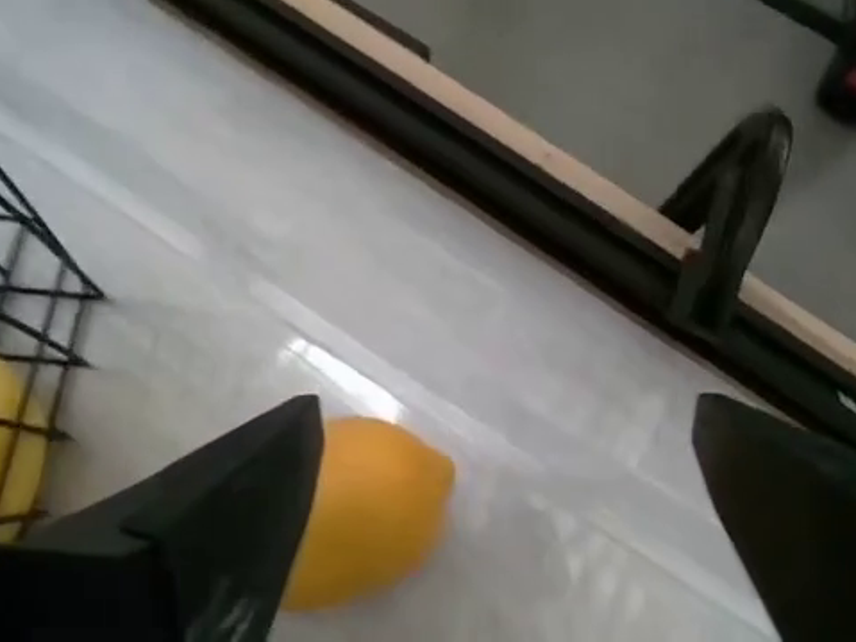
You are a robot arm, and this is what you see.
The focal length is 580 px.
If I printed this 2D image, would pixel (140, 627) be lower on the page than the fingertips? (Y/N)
Y
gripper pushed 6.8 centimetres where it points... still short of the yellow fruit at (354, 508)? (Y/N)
N
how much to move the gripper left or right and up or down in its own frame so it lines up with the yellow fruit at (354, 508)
left: 3.9 centimetres and down: 5.3 centimetres
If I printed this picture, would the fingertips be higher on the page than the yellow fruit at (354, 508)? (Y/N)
Y
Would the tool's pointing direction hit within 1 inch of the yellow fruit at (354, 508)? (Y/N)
N
